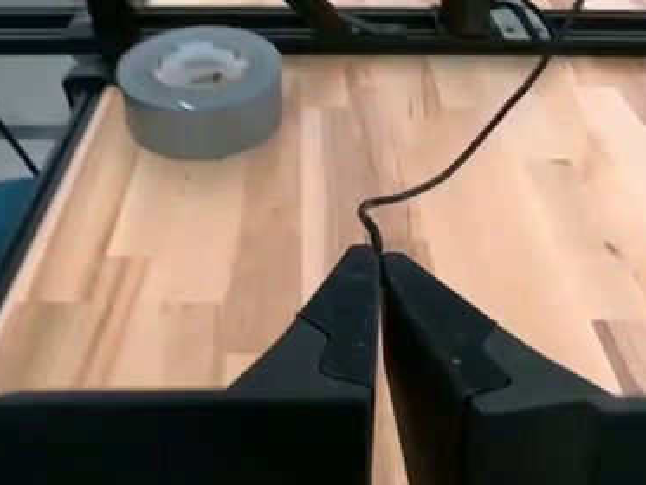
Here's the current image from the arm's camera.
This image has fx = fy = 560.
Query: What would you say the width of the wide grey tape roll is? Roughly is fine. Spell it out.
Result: twelve centimetres
